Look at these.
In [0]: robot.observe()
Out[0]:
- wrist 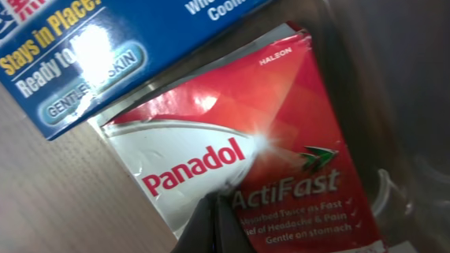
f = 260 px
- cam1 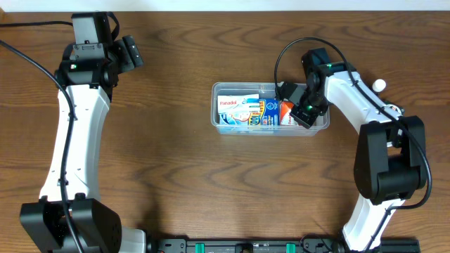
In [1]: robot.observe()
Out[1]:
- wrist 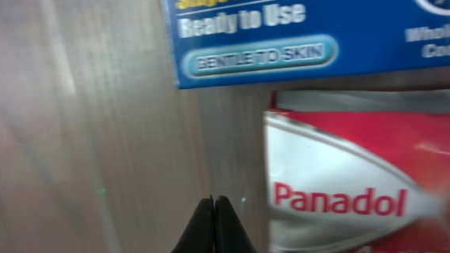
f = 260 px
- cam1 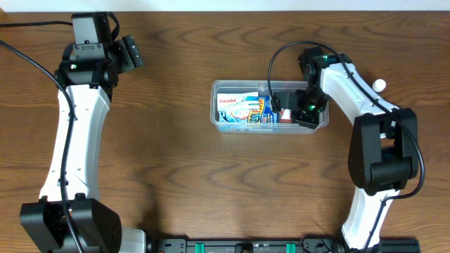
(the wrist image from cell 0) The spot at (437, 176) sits 122mm from the camera.
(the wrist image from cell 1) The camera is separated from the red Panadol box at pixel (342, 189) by 80mm.
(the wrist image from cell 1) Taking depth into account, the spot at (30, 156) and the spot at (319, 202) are 163mm apart.
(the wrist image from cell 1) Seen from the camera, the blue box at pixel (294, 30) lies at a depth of 76mm.
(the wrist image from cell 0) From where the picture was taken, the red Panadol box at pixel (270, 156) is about 84mm away.
